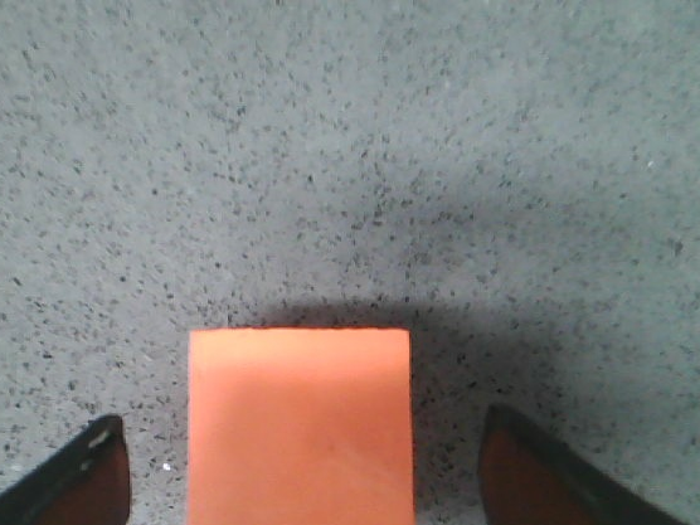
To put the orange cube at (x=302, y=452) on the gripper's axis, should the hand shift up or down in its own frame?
down
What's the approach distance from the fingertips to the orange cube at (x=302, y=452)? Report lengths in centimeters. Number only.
3
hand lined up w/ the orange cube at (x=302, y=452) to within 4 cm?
yep
